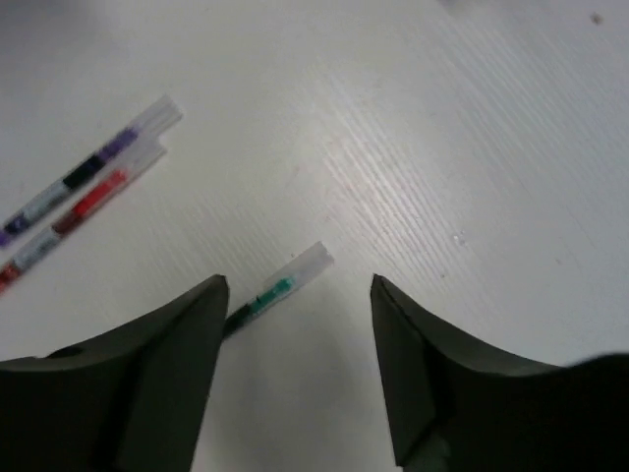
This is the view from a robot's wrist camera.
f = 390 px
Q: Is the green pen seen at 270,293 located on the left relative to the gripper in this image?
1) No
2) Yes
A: 2
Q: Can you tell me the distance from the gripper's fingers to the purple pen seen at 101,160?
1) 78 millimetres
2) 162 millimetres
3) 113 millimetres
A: 2
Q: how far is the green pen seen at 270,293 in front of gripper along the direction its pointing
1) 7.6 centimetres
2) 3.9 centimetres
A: 2
